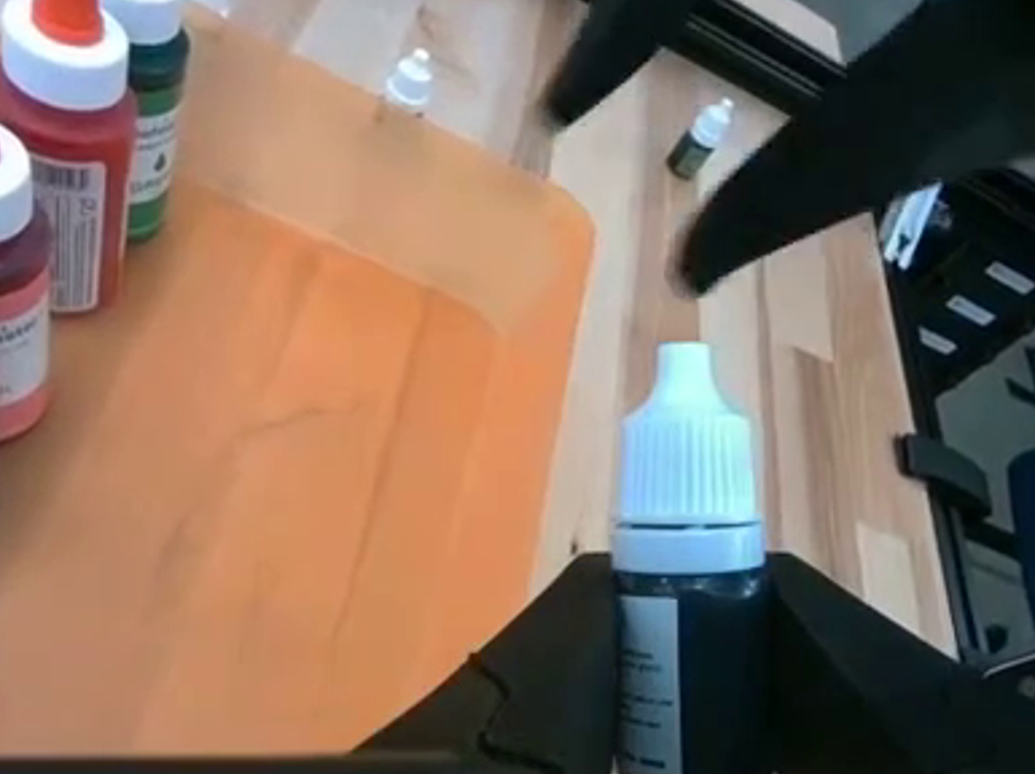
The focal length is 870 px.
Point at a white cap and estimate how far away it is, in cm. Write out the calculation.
Position in the image: (692, 482)
Endpoints: (625, 435), (751, 435)
Apparent size = 751 - 625 = 126 px
Actual size: about 1.4 cm
Distance = focal length * actual size / apparent size = 870 * 1.4 / 126 = 9.7 cm
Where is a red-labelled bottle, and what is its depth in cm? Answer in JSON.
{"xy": [63, 103], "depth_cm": 21.5}
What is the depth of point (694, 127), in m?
0.489
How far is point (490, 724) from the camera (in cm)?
6.4
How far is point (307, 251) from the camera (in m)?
0.341
